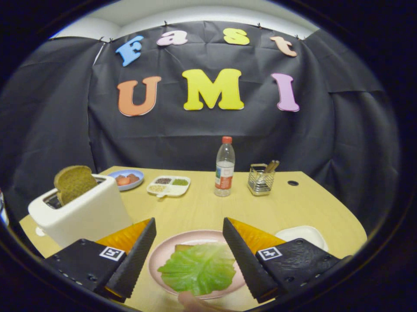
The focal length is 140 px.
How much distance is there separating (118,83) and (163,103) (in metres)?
0.43

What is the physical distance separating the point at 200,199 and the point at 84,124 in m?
0.95

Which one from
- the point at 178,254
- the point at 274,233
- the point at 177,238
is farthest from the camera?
the point at 274,233

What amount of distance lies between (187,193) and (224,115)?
1.805ft

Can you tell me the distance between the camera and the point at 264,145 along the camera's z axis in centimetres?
81.7

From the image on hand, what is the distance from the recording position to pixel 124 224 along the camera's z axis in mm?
240

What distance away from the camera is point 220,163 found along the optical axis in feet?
1.52

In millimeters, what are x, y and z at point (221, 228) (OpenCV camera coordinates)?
(39, 216, 314)

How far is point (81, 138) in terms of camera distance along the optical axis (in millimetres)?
645

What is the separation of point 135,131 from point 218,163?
619mm

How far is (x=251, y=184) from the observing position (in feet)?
1.71

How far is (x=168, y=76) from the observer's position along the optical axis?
0.72 meters

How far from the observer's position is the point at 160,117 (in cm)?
78.0

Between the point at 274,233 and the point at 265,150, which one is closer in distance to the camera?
the point at 274,233

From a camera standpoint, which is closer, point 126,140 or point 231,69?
point 231,69

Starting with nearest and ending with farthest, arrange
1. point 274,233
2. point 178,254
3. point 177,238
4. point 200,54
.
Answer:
point 178,254 < point 177,238 < point 274,233 < point 200,54

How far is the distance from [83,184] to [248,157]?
32.21 inches

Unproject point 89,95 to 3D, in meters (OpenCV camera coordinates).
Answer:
(-0.844, -0.523, 0.633)

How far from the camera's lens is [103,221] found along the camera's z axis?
177 millimetres

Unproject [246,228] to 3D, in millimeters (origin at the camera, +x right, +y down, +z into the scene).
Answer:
(38, 79, 112)

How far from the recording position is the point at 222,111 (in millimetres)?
782

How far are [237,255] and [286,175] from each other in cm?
69.8
